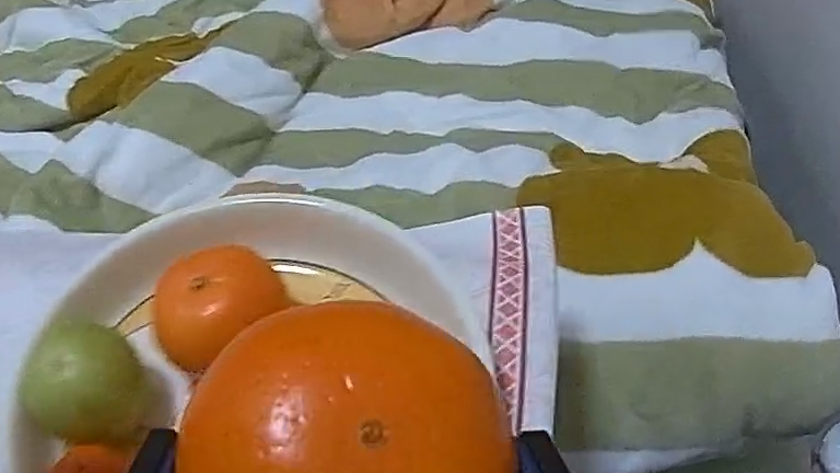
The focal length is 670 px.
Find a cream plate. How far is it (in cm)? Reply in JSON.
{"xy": [331, 249], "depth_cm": 31.2}
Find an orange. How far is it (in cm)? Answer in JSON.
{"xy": [343, 441], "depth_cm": 9.5}
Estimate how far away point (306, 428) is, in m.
0.097
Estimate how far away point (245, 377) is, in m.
0.106
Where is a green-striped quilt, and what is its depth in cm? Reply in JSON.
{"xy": [113, 66], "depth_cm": 75.8}
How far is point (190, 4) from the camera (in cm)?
84.3
